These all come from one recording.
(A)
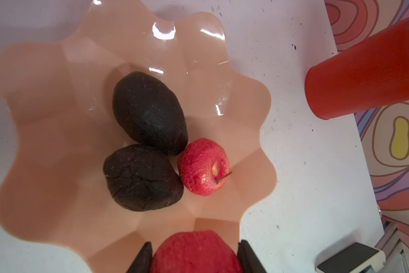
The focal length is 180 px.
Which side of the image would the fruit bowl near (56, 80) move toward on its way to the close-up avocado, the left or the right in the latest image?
right
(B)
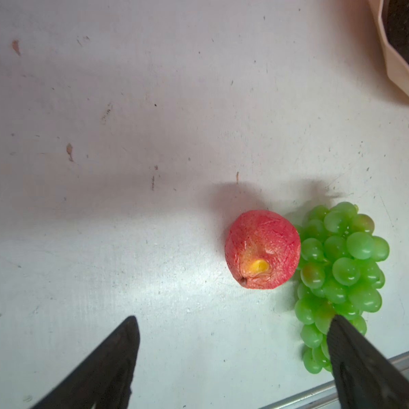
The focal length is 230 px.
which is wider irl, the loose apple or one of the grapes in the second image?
loose apple
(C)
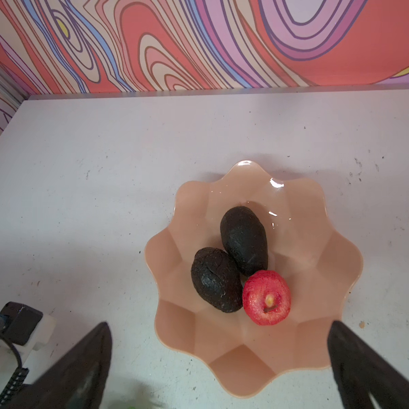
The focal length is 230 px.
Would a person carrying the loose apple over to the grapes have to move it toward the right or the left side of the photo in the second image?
right
